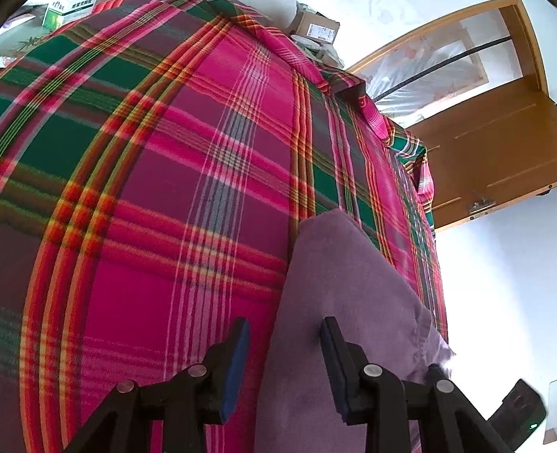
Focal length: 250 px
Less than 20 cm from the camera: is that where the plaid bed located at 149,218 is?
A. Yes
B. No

A.

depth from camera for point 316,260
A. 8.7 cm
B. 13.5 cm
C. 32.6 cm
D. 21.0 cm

B.

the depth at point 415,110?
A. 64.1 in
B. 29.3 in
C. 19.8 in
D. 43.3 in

A.

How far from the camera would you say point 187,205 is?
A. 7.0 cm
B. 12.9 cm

B.

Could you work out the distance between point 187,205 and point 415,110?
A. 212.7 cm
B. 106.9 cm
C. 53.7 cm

A.

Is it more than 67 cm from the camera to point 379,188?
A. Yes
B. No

B.

